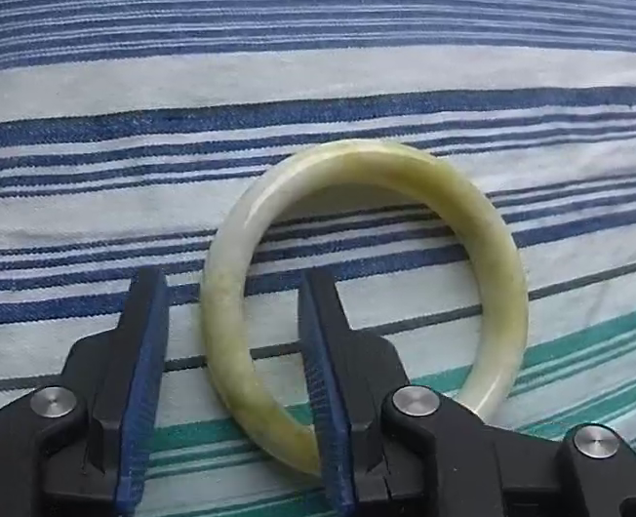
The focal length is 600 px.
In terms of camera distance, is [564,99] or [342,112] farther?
[564,99]

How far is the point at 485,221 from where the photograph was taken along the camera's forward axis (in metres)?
0.148

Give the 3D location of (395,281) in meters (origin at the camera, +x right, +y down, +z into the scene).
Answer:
(0.019, 0.006, 0.146)

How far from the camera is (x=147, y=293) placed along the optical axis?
0.108 m

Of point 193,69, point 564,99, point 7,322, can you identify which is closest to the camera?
point 7,322

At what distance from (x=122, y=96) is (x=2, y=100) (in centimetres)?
3.0

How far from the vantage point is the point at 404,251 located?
0.149 meters

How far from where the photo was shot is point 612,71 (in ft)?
0.609

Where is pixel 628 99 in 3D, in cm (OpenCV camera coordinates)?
(11.0, -4.9, 18.5)

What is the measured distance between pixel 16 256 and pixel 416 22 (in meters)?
0.126

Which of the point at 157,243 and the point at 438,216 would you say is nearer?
the point at 157,243

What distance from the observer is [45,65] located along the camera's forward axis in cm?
13.0

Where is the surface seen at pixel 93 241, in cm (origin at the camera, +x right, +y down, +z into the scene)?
(-4.9, -0.3, 12.7)

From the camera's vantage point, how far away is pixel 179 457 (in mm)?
124

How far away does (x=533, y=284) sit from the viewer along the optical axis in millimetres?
158

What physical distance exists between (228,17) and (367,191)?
59 millimetres

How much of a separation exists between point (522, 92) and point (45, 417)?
0.154m

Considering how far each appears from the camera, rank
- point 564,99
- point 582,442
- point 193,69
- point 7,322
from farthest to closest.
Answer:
1. point 564,99
2. point 193,69
3. point 7,322
4. point 582,442

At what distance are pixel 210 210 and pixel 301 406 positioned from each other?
50 mm

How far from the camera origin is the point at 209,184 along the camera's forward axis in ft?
0.451

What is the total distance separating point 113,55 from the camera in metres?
0.136

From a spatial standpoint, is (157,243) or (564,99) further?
(564,99)

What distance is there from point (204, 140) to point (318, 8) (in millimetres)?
52
